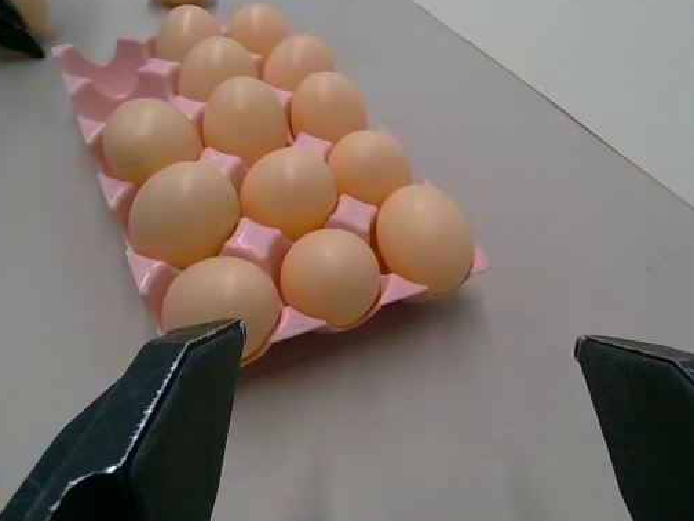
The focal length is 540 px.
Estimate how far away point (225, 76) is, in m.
0.277
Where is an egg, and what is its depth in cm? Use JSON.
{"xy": [423, 229], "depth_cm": 21.9}
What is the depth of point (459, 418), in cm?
20.5
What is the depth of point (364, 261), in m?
0.204
